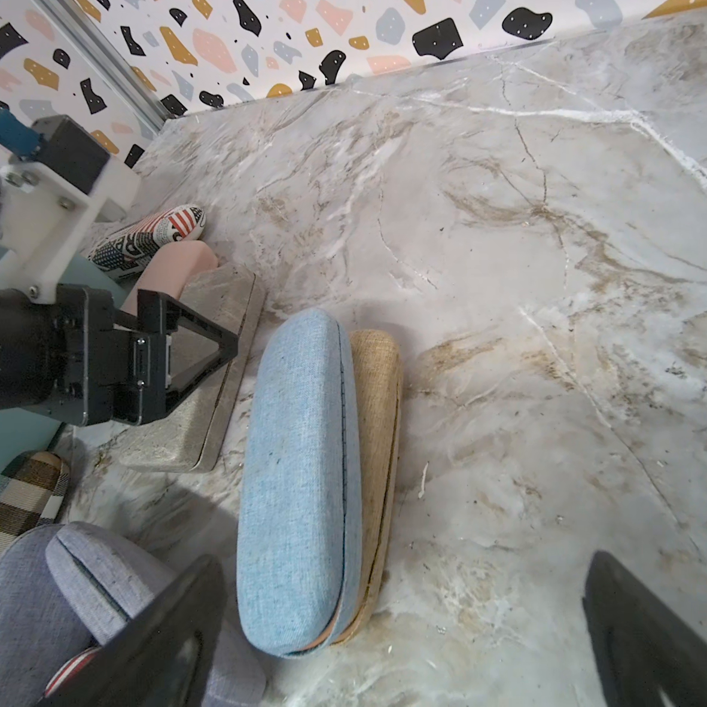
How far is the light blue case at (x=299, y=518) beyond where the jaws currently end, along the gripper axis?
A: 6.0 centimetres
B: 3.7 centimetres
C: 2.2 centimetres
A: 6.0 centimetres
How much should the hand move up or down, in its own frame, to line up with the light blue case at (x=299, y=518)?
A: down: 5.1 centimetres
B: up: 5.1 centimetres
A: down: 5.1 centimetres
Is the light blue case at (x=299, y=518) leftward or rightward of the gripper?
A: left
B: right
A: left
